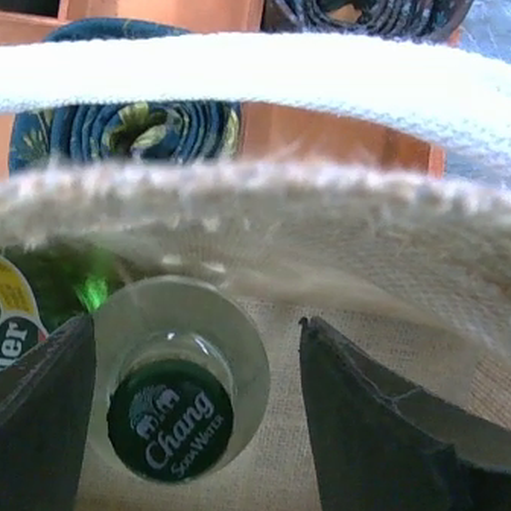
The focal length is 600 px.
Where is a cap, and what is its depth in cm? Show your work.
Location: (171, 412)
Edges: (108, 421), (233, 421)
Apparent span = 233 − 108 = 125 px
Actual span ≈ 2.6 cm
Distance = focal length × actual span / apparent span = 600 × 2.6 / 125 = 12.5 cm
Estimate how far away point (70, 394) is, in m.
0.121
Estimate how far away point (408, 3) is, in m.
0.266
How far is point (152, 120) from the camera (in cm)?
26.6
